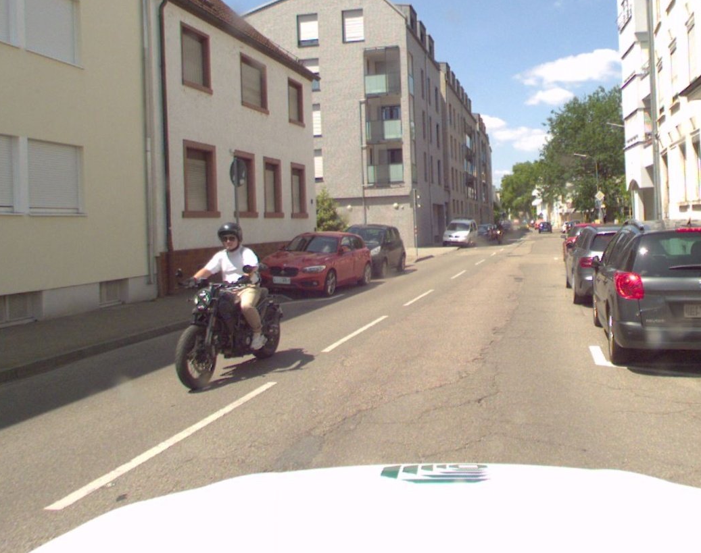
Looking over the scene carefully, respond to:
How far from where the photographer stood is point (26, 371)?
781 cm

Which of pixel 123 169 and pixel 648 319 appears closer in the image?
pixel 648 319

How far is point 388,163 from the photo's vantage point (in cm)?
4049

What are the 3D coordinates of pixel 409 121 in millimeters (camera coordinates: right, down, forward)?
(3880, -9616, 39911)

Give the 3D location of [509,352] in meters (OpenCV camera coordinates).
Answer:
(1.82, 0.82, 7.27)

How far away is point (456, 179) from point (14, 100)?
5302cm

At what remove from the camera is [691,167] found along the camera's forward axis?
18.1m

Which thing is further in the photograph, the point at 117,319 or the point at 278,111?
the point at 278,111

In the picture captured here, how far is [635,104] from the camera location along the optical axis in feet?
84.7

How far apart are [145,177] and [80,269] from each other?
2.72 metres

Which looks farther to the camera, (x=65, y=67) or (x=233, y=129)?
(x=233, y=129)

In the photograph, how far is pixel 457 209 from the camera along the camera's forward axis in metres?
61.7

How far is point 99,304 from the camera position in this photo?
12.4 meters

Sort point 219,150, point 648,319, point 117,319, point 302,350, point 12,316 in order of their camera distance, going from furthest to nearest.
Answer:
point 219,150 → point 12,316 → point 117,319 → point 302,350 → point 648,319

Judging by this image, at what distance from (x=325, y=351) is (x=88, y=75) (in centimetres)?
832

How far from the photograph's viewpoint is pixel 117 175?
1372 centimetres

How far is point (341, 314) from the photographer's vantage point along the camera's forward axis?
1101 centimetres

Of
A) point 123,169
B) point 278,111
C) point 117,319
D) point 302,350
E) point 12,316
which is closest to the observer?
point 302,350

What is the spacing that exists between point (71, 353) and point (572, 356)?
612 cm

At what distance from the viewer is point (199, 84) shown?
648 inches

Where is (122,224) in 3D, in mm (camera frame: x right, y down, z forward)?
(-4553, -1113, 14016)

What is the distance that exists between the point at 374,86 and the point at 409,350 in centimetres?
3524

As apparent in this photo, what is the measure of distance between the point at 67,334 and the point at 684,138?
17450 millimetres
